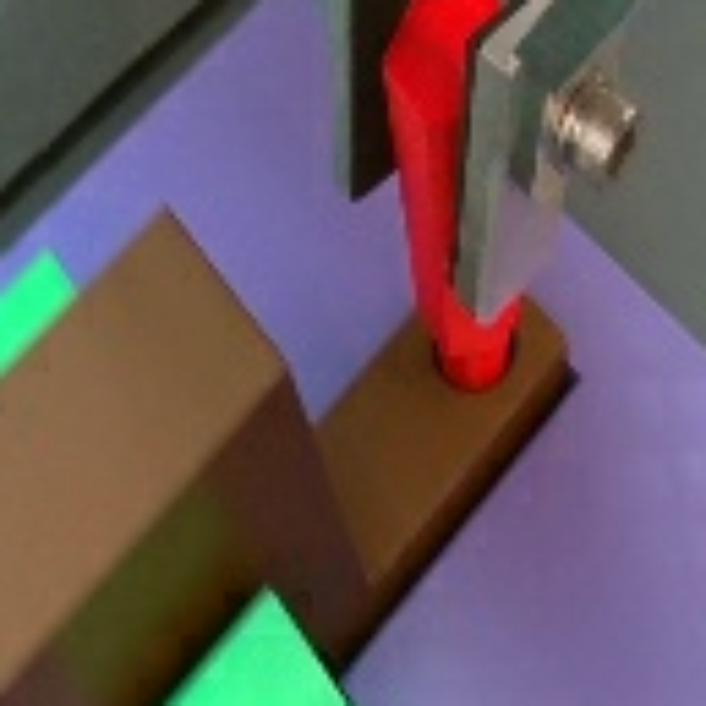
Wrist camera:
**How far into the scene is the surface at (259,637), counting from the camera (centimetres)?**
12.6

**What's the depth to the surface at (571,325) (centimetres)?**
20.0

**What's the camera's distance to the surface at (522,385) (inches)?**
7.3

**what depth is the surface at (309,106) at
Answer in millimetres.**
239

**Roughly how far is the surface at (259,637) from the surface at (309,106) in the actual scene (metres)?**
0.140

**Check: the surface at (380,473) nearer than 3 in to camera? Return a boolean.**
false

